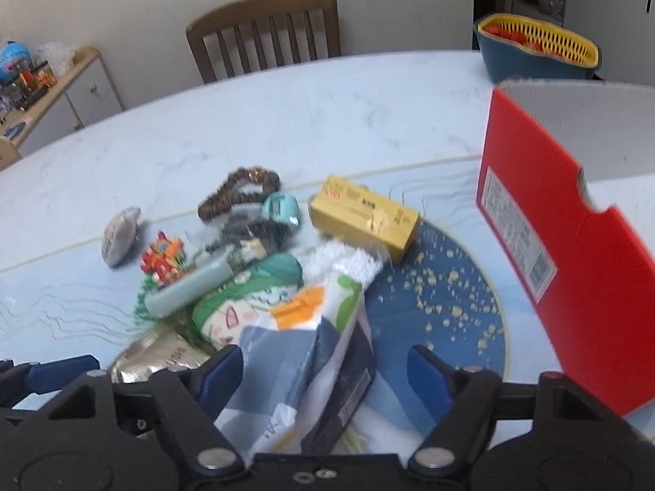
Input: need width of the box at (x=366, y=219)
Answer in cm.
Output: Approximately 3.9 cm.
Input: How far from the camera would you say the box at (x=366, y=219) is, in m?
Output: 0.247 m from the camera.
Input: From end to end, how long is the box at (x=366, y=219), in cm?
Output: 7.4 cm or so.
